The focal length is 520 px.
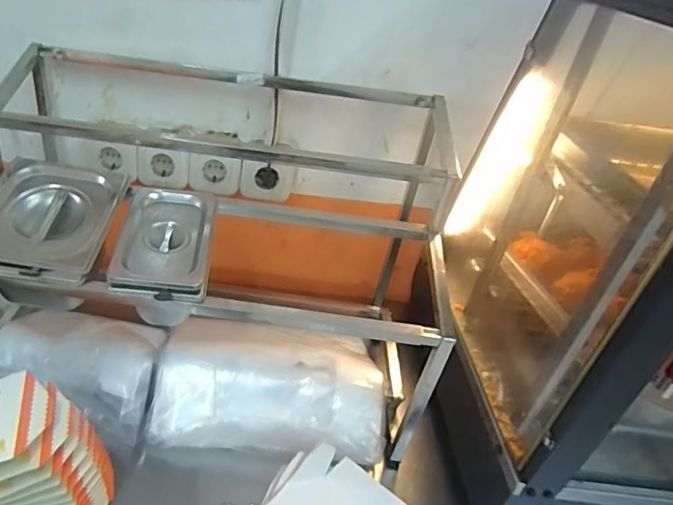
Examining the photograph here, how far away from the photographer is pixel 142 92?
30.58 inches

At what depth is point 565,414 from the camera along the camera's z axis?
52.0cm

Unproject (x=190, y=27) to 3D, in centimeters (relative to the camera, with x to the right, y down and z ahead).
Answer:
(-21.4, -32.3, 74.2)

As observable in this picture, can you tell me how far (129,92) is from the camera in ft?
2.533

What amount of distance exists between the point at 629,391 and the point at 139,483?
2.271 ft

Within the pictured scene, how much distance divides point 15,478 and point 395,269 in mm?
694

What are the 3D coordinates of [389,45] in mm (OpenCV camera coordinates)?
(67, -295, 787)

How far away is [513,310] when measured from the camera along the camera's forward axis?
0.754m

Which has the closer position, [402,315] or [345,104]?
[345,104]

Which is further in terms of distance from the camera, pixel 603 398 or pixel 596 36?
pixel 596 36

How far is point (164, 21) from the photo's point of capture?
0.736 m

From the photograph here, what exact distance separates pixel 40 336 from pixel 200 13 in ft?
1.651

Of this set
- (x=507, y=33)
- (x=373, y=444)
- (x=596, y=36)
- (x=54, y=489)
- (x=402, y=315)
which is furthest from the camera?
(x=402, y=315)

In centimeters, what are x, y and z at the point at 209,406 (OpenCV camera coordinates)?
(-17.2, 20.6, 66.0)

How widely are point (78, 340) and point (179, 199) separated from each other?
0.238m

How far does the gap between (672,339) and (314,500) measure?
387 mm

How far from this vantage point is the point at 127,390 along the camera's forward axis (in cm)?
64.1

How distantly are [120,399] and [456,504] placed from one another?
0.467 meters

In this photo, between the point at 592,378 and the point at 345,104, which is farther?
the point at 345,104

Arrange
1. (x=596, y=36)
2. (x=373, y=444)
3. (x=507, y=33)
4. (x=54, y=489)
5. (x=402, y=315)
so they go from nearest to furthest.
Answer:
(x=54, y=489)
(x=596, y=36)
(x=373, y=444)
(x=507, y=33)
(x=402, y=315)

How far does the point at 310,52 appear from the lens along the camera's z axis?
765 millimetres

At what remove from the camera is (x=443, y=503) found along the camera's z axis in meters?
0.716

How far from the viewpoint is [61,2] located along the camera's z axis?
695 millimetres
